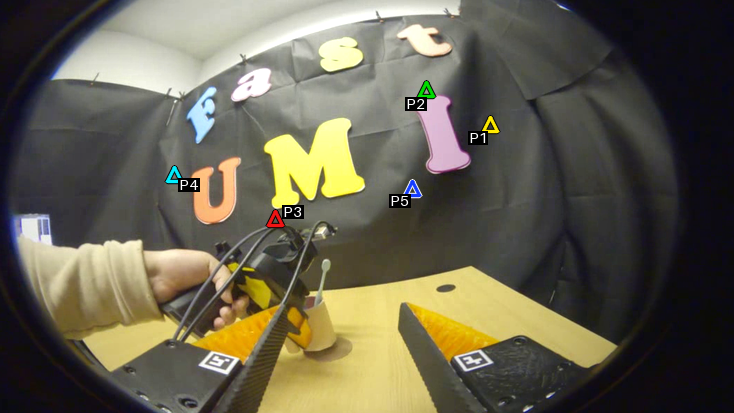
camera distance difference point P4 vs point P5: 0.168 metres
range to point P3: 0.728 metres
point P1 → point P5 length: 0.378 metres
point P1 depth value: 0.621 metres
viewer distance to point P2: 0.678 metres
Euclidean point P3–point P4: 0.729 metres
